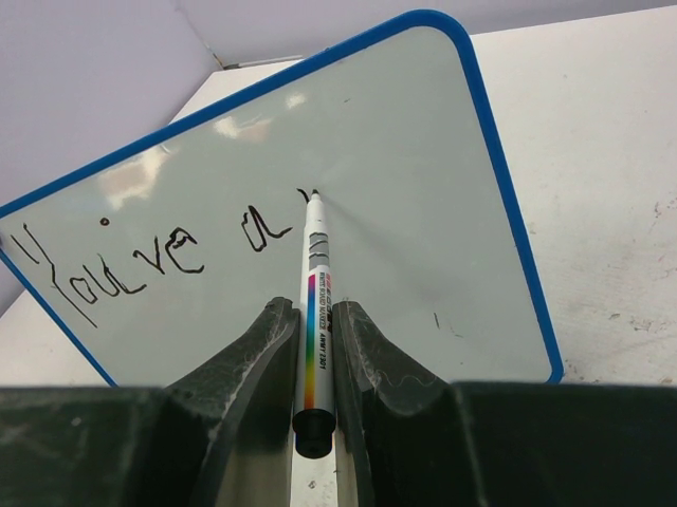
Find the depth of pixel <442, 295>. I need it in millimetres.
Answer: The distance from the camera to pixel <442, 295> is 234 mm.
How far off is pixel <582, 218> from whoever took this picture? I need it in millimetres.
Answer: The distance from the camera to pixel <582, 218> comes out to 338 mm.
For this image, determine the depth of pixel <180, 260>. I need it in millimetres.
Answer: In this image, the depth of pixel <180, 260> is roughly 258 mm.
